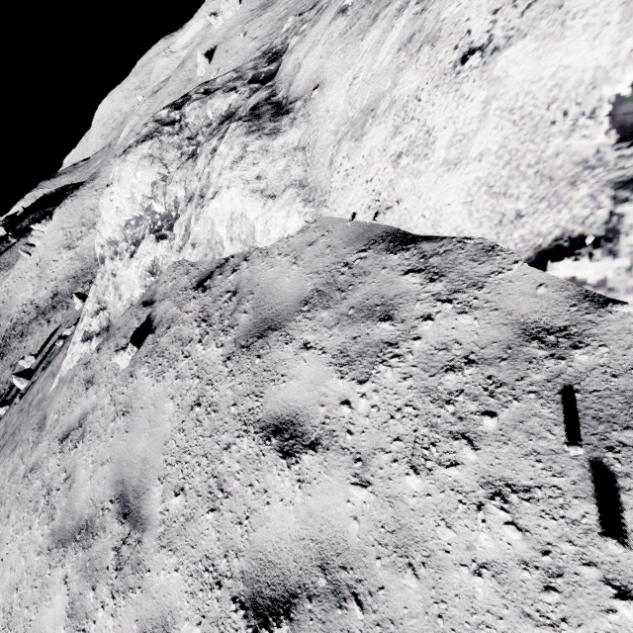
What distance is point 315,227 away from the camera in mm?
3594

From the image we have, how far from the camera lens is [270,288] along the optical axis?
141 inches

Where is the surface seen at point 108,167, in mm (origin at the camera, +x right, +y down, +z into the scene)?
(-43580, -31158, 66250)

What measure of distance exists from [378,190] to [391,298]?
46.4 inches

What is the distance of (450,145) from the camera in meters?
2.48

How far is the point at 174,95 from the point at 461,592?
76.0m

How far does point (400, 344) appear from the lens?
2.25 m

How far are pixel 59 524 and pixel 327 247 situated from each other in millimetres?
5310

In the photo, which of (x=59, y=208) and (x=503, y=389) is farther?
(x=59, y=208)

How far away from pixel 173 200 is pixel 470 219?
21.8 ft

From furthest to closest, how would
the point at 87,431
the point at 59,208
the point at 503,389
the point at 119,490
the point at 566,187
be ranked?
the point at 59,208
the point at 87,431
the point at 119,490
the point at 566,187
the point at 503,389

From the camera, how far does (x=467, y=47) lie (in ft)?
8.16

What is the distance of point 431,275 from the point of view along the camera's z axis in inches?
92.4

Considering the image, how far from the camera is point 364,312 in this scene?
258 cm

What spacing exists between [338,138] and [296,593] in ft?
13.8

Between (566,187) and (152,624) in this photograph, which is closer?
(566,187)

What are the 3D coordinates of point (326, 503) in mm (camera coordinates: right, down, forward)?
(70, 1257, 2123)

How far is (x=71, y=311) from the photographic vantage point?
34.8 m

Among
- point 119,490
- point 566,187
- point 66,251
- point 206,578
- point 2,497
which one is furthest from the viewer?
point 66,251

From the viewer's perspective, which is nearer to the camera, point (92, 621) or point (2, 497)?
point (92, 621)

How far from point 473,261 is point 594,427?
3.84 feet

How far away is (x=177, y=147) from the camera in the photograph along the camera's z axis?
7230mm

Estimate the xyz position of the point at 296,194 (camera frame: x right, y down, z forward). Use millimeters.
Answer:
(-256, -1542, 3996)
